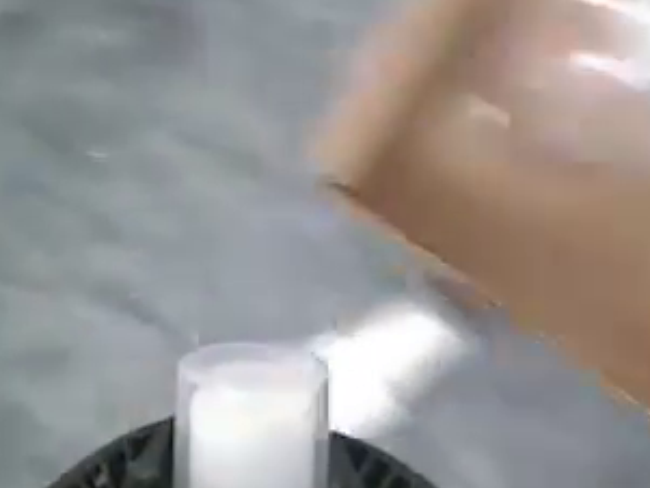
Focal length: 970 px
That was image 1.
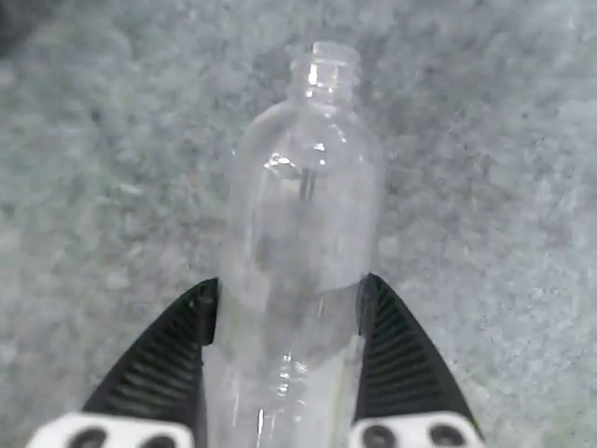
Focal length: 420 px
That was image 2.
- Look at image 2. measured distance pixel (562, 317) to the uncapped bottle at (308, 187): 12.3 cm
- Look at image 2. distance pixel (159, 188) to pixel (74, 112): 3.2 cm
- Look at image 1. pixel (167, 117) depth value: 30.0 cm
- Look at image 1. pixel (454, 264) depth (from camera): 29.2 cm
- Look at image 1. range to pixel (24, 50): 29.9 cm
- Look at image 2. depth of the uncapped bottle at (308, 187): 12.5 cm
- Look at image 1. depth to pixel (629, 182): 29.3 cm
